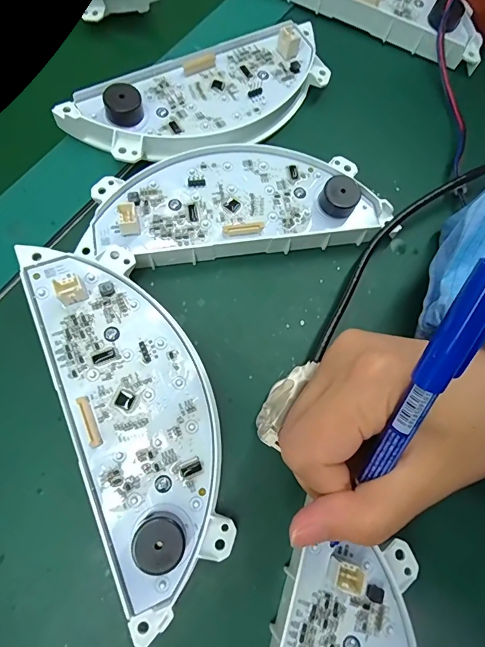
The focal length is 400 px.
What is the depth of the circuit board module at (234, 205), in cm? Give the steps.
Endpoints: (79, 241), (394, 209)
Actual span ~ 18.4 cm
Apparent span = sqrt((394 - 79)**2 + (241 - 209)**2) = 317 px
Distance = focal length * actual span / apparent span = 400 * 18.4 / 317 = 23.2 cm
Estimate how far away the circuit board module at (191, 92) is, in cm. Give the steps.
Endpoints: (59, 128), (315, 43)
Actual span ~ 16.3 cm
Apparent span = sqrt((315 - 59)**2 + (128 - 43)**2) = 270 px
Distance = focal length * actual span / apparent span = 400 * 16.3 / 270 = 24.1 cm
